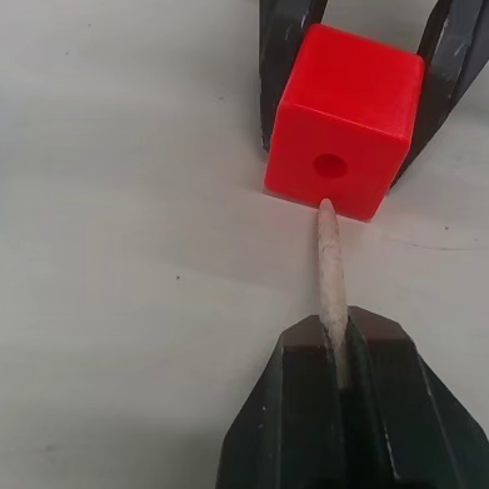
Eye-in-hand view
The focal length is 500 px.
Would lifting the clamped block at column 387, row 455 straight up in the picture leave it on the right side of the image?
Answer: yes
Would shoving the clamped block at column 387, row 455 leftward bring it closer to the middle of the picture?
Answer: yes
